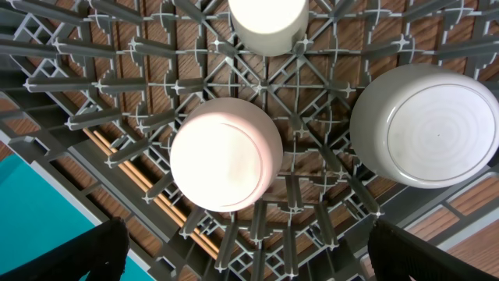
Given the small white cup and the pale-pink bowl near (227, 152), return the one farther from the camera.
the pale-pink bowl
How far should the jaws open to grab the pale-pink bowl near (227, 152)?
10.0 cm
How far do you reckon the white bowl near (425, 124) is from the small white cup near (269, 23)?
15.1 cm
